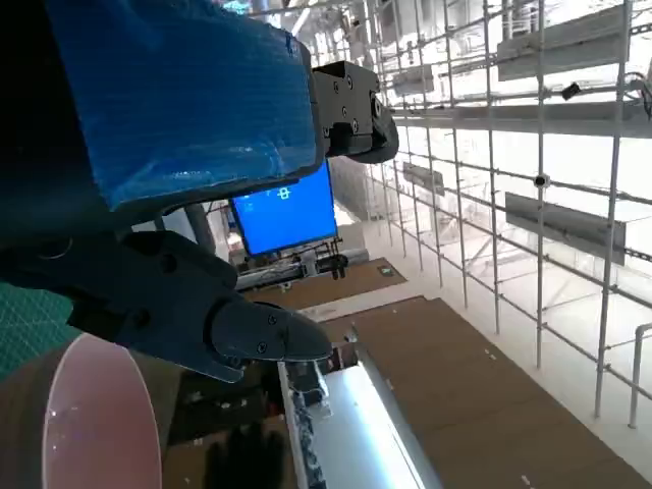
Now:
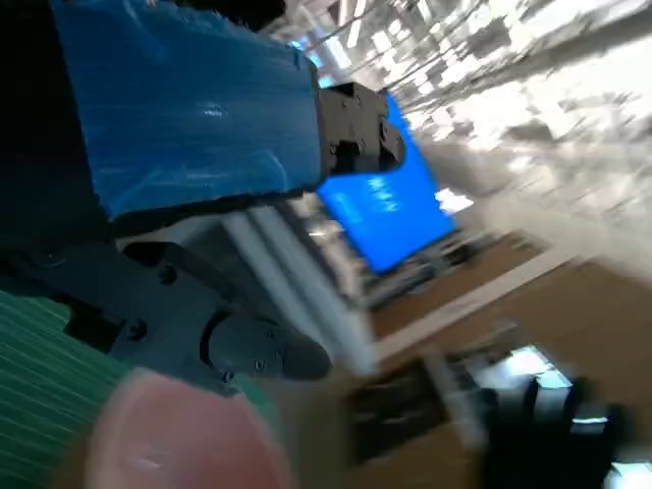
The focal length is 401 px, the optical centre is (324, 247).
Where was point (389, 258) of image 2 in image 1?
[269, 244]
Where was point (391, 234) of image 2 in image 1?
[278, 222]
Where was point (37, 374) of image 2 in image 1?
out of view
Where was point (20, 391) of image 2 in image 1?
out of view
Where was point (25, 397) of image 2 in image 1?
out of view
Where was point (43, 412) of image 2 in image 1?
out of view
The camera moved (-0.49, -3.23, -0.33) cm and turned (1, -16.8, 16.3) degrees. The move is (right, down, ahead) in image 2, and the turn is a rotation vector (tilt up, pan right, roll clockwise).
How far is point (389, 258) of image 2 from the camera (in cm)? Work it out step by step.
Match in image 1: (269, 244)
Lens distortion: small
Without the rotation = (269, 244) rotated by (-1, 16.8, -16.3) degrees = (388, 250)
Disparity in y = 250 - 258 = -8 px, too small to triangulate
Estimated depth ~ 152.9 cm
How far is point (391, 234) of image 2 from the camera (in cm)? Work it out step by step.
Match in image 1: (278, 222)
Lens distortion: small
Without the rotation = (278, 222) rotated by (-1, 16.8, -16.3) degrees = (391, 226)
Disparity in y = 226 - 234 = -8 px, too small to triangulate
Estimated depth ~ 150.7 cm
